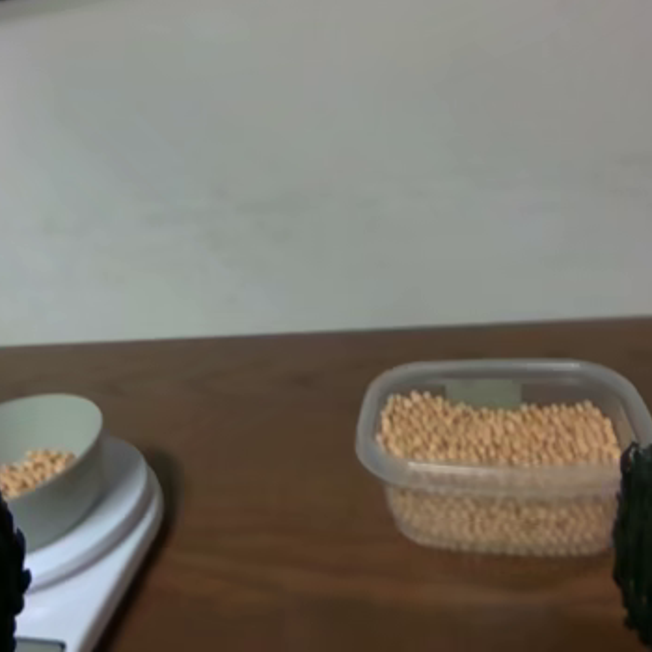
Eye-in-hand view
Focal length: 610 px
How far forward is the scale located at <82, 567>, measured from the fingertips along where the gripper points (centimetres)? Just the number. 18.0
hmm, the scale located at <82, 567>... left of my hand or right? left
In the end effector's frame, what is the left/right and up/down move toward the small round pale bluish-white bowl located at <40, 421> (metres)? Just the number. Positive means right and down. (-0.181, 0.171)
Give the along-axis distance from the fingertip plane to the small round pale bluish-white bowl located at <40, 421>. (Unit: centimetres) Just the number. 27.7
